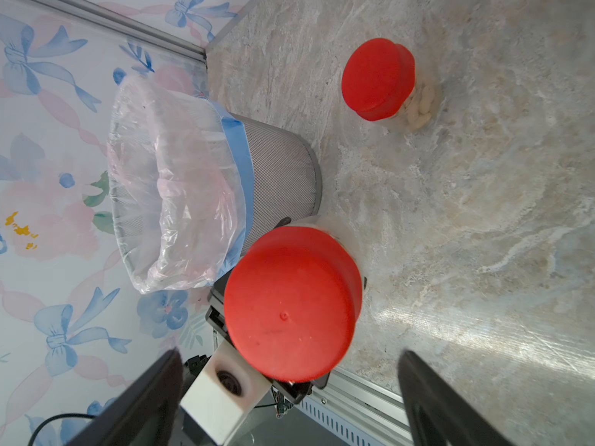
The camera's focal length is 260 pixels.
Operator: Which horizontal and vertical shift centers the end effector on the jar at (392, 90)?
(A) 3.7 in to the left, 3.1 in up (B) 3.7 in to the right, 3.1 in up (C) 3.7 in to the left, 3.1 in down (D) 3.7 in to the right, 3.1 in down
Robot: B
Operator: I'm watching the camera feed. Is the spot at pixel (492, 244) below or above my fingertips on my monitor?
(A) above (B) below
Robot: A
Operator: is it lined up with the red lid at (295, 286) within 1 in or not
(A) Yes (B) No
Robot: A
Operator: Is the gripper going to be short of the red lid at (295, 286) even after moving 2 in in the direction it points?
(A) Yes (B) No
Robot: B
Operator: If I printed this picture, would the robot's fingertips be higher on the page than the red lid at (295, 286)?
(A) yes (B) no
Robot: B
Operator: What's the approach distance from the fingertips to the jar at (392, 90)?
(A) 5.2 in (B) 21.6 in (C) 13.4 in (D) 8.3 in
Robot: D
